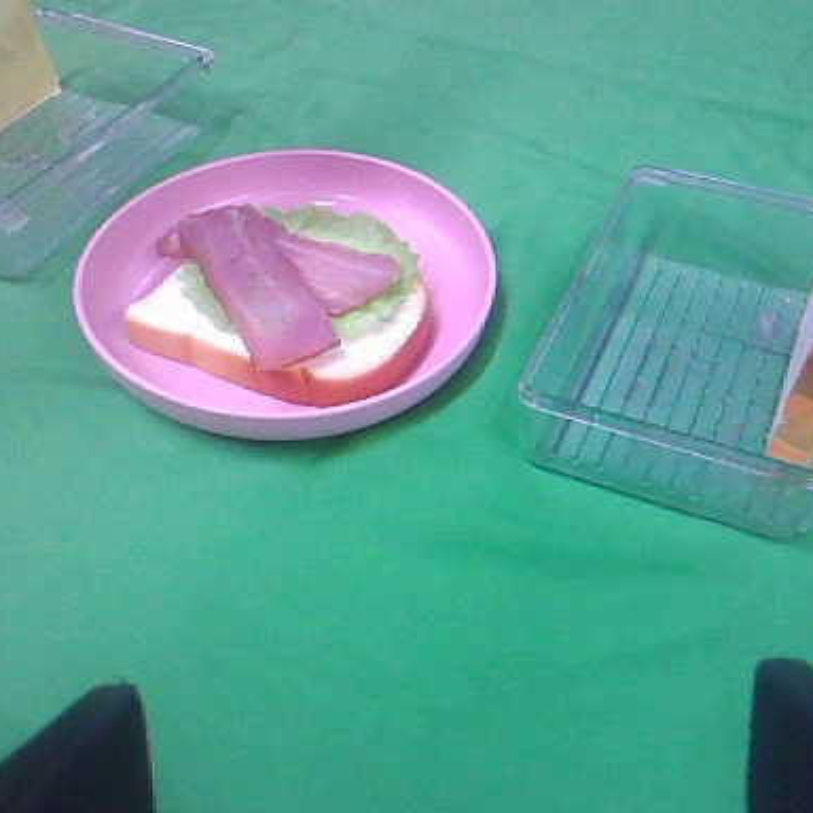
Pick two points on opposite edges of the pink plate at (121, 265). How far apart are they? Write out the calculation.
Actual size ≈ 20.1 cm
Edge pixels: (75, 295), (492, 295)
Size in the image = 492 - 75 = 417 px
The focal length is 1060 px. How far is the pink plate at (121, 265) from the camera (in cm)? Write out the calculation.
Depth = focal length · actual size / size in the image = 1060 · 20.1 / 417 = 51.1 cm
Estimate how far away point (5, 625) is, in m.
0.42
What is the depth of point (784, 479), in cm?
42.3
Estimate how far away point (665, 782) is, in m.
0.38
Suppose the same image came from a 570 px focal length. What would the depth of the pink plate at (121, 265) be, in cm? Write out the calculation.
Depth = focal length · actual size / size in the image = 570 · 20.1 / 417 = 27.5 cm
